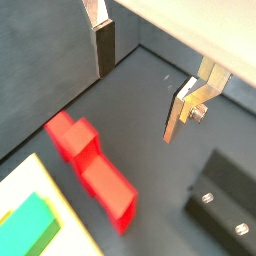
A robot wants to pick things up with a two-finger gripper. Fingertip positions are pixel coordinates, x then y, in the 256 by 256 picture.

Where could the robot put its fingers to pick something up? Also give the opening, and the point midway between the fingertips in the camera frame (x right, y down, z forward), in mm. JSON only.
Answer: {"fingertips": [[78, 185], [109, 151]], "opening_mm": 51, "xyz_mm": [-38, 37, 200]}

